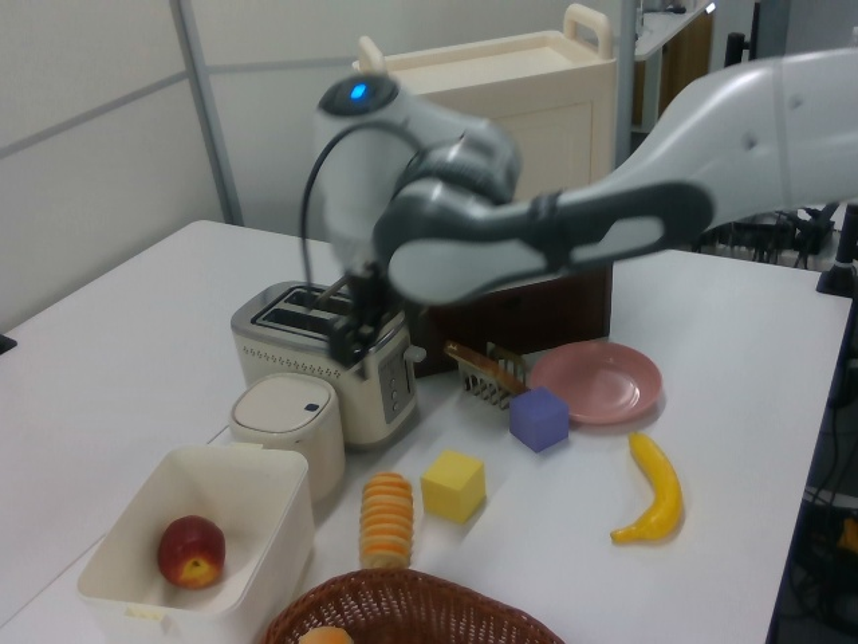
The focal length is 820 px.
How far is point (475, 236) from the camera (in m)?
0.611
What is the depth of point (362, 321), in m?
0.846
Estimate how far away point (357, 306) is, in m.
0.837
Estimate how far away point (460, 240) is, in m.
0.614
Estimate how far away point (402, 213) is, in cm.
62.9
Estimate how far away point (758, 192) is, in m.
0.579
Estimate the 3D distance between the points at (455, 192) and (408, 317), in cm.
33.1
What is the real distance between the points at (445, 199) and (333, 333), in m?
0.260
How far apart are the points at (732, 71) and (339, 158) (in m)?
0.311
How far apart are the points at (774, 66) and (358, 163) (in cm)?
32.3
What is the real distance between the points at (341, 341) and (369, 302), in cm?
5.1
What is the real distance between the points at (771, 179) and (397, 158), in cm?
29.4
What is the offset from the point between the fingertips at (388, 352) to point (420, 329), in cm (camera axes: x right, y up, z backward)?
3.7, 2.6, -0.9
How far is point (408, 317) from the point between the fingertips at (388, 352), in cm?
4.7
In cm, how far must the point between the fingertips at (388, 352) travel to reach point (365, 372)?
5.0
